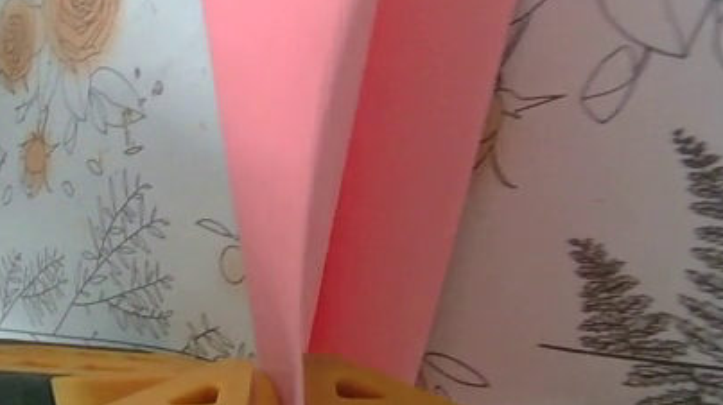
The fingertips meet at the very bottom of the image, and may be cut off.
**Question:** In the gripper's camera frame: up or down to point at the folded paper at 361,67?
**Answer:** up

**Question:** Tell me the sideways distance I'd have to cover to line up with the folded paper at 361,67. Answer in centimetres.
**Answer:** 1.4 right

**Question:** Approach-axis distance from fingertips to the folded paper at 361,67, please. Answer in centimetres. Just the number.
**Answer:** 4.1

